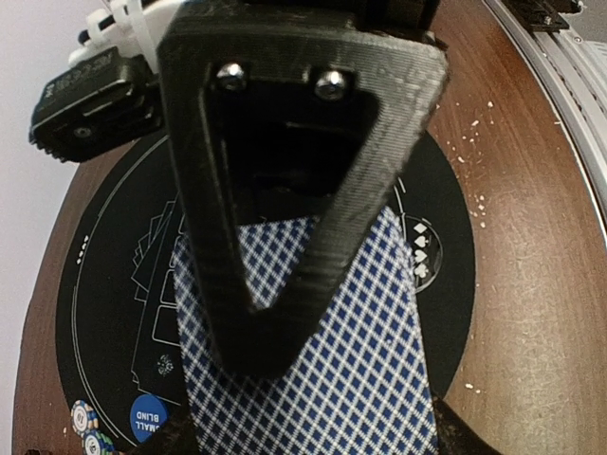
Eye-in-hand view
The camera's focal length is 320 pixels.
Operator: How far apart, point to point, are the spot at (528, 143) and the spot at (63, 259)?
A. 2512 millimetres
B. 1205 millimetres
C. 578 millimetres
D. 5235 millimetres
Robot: C.
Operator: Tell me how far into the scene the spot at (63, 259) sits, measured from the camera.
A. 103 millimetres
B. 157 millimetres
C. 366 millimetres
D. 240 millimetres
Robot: C.
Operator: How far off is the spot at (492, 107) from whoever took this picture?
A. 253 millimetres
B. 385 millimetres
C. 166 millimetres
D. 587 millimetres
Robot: A.
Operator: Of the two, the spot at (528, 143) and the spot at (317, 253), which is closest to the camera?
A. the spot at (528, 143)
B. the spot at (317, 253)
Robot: B.
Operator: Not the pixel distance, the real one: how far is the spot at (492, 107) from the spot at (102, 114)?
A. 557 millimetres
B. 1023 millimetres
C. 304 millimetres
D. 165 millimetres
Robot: C.
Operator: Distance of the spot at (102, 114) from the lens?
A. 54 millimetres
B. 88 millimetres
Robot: B.
